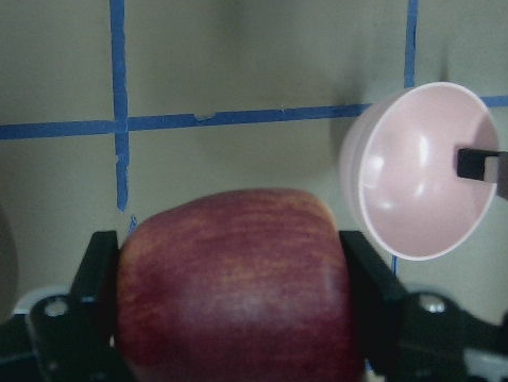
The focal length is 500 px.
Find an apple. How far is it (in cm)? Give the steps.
Location: (233, 293)
Edge pixels: (117, 291), (349, 291)
Apparent span = 349 − 117 = 232 px
Actual span ≈ 6.3 cm
Depth = focal length × actual span / apparent span = 500 × 6.3 / 232 = 13.6 cm
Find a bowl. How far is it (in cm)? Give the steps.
Location: (406, 196)
Edge pixels: (400, 92), (444, 253)
Apparent span = √((444 − 400)² + (253 − 92)²) = 167 px
Actual span ≈ 11.4 cm
Depth = focal length × actual span / apparent span = 500 × 11.4 / 167 = 34.1 cm
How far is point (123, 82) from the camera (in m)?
0.343
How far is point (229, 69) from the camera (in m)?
0.364
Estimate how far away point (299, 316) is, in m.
0.126
